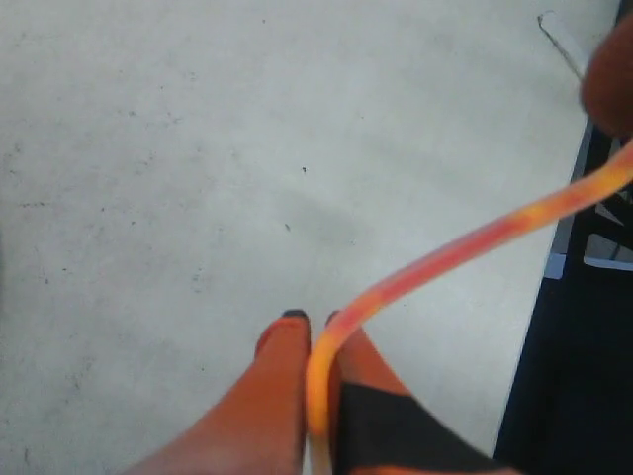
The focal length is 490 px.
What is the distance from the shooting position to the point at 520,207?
288 millimetres

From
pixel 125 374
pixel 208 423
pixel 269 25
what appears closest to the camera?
pixel 208 423

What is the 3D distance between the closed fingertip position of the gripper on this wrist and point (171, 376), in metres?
0.149

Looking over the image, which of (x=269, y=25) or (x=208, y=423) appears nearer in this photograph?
(x=208, y=423)

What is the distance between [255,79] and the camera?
0.276m

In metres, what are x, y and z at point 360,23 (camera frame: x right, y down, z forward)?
(0.027, -0.115, 0.294)

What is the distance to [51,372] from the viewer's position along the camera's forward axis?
0.235m

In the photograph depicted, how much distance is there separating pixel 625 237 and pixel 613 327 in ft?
0.252

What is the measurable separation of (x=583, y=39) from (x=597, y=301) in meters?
0.224

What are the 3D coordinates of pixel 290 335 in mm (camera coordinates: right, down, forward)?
(-5, 25, 99)

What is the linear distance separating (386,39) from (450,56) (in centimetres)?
4.2

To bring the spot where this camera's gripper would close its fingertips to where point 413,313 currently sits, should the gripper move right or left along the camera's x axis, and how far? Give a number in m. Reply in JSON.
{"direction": "right", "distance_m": 0.053}

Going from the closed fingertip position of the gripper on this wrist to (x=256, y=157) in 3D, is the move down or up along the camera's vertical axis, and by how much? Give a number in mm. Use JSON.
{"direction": "up", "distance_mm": 63}

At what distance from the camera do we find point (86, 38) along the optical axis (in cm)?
27.0

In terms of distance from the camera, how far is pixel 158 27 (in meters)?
0.275

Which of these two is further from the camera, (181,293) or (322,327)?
(181,293)

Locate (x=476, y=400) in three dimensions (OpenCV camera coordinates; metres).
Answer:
(0.087, 0.100, 0.266)

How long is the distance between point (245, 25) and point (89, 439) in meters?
0.230

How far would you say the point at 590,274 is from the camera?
0.432 meters

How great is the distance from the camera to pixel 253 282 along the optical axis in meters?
0.255

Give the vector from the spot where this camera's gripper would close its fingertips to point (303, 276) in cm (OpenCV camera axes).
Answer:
(-0.8, 0.1, 13.9)

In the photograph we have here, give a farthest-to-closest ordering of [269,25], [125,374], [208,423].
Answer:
1. [269,25]
2. [125,374]
3. [208,423]

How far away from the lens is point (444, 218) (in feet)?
0.911

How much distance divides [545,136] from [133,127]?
0.242m

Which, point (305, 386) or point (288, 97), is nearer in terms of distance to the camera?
point (305, 386)

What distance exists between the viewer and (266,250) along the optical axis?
258 mm

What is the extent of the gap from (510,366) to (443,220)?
0.089 metres
